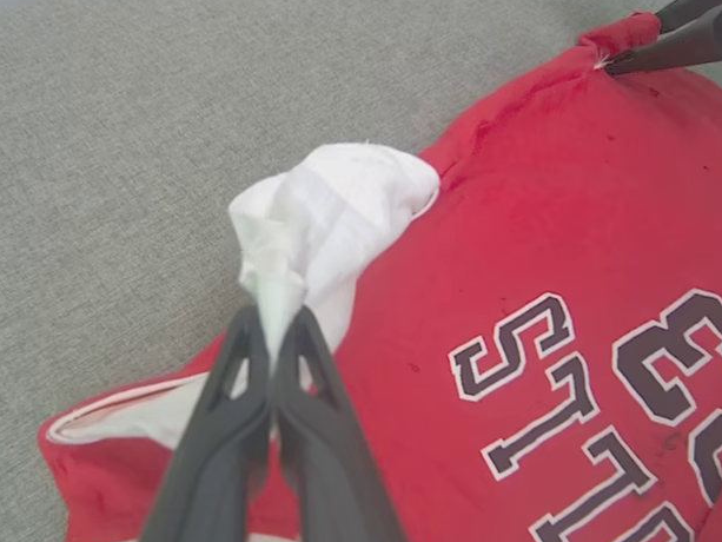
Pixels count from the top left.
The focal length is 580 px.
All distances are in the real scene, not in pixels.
1. Checking: how far is the spot at (153, 61) from the spot at (318, 117)?
approx 95 mm
2. Could you check which is nearer to the camera, the spot at (24, 468) or the spot at (99, 145)?
The spot at (24, 468) is the nearer one.
3. Depth estimate for the spot at (318, 117), please.
Its depth is about 301 mm.
4. If you measured from the camera, would the spot at (322, 6) or the spot at (153, 61) be closer?
The nearer one is the spot at (153, 61).
5. Distance of the spot at (24, 468) relative to the spot at (187, 92)?
Roughly 194 mm.
